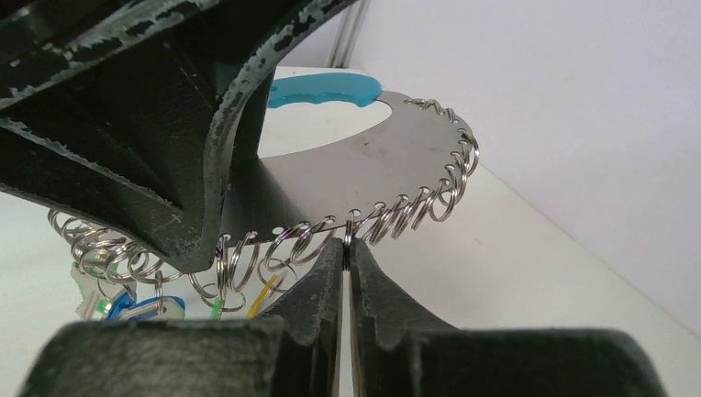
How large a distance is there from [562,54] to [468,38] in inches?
5.77

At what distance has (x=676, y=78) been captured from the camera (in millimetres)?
442

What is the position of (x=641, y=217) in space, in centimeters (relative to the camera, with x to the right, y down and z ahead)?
(36.4, 2.4, 48.8)

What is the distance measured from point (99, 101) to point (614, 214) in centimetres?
58.4

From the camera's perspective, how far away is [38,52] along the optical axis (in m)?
0.062

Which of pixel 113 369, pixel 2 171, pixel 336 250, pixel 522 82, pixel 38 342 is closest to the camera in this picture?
pixel 113 369

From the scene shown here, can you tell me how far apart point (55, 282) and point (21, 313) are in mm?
27

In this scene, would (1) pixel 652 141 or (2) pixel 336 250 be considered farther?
(1) pixel 652 141

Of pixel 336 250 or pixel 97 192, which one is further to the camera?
pixel 336 250

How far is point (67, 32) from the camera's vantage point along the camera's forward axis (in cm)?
6.2

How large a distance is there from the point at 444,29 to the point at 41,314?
2.065ft

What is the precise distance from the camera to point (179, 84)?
0.077m

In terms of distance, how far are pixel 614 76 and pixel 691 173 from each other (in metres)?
0.143

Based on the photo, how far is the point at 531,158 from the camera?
57.4cm

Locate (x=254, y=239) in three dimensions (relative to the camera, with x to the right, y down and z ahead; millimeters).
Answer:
(-34, 14, 138)

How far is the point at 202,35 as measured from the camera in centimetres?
7.0

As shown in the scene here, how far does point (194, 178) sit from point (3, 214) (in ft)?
0.991

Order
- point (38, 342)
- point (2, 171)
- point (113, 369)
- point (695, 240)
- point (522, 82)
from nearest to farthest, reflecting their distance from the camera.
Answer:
1. point (113, 369)
2. point (2, 171)
3. point (38, 342)
4. point (695, 240)
5. point (522, 82)

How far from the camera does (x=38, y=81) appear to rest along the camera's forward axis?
0.064 m

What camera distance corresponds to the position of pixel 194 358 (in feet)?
0.105

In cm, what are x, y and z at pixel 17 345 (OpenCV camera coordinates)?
(-19.9, 8.8, 23.3)

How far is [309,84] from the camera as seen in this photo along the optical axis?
21.4cm

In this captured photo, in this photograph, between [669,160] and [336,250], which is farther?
[669,160]
